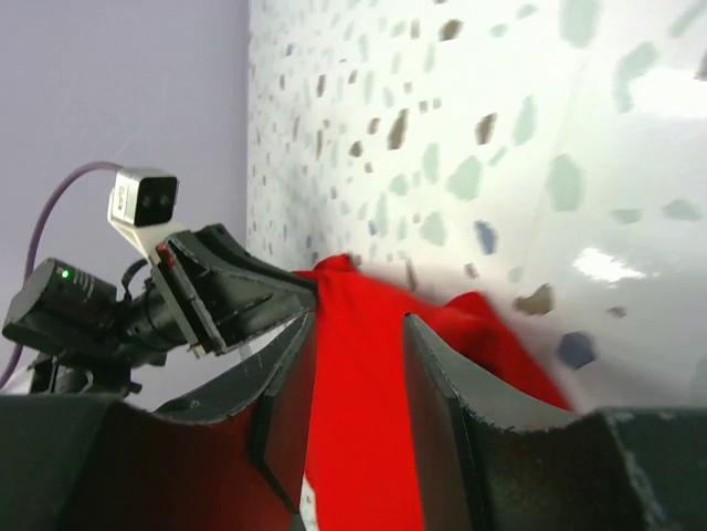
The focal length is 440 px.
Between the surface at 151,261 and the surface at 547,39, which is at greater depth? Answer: The surface at 151,261
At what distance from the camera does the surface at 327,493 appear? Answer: 0.321 m
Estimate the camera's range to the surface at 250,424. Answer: 0.065 m
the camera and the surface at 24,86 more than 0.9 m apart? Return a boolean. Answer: False
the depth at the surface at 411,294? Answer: 0.226 m
